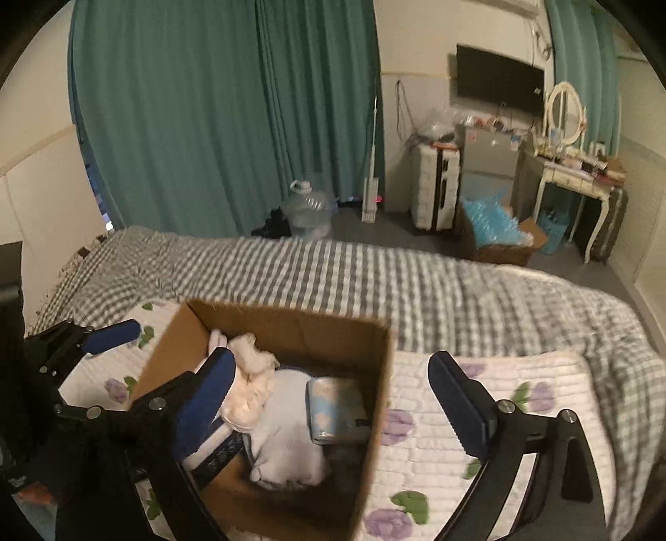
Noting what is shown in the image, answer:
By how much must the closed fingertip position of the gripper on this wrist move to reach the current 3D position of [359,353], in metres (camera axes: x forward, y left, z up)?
(0.112, -0.025, -0.035)

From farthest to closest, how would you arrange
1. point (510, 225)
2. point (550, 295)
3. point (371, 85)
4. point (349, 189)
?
point (349, 189) → point (371, 85) → point (510, 225) → point (550, 295)

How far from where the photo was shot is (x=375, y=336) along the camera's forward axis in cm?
21.5

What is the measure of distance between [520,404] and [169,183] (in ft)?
4.667

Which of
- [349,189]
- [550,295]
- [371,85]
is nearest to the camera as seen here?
[550,295]

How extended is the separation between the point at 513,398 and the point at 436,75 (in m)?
1.946

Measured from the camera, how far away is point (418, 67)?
4.142 ft

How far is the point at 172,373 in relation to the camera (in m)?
0.217

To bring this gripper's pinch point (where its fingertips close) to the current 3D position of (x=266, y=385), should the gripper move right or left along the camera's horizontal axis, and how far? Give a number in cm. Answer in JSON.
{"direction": "left", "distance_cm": 6.4}

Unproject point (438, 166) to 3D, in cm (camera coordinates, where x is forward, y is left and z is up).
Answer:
(135.0, -63.6, 68.1)

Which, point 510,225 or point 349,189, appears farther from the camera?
point 349,189

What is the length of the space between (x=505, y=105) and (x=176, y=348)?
2.133m

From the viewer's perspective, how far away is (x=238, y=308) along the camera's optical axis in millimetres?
236

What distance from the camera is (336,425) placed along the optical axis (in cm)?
20.3

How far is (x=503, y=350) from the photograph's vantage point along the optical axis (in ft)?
0.887

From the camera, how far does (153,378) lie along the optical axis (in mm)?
193

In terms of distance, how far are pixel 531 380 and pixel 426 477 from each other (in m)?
0.173

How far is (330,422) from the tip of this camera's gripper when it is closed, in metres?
0.120

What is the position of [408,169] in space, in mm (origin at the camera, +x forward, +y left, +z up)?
(1778, -584, 838)

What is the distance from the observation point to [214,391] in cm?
8.3

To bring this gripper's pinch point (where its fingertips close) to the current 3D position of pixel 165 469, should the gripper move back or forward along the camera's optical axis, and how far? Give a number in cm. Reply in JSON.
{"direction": "back", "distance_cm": 8.8}

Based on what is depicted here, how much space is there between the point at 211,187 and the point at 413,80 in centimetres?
154.2

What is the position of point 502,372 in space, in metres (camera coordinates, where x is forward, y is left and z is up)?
(0.249, -0.208, -0.114)

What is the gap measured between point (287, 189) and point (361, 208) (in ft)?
2.170

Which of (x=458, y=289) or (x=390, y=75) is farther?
(x=390, y=75)

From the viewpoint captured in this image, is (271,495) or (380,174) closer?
(271,495)

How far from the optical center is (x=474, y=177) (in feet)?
4.396
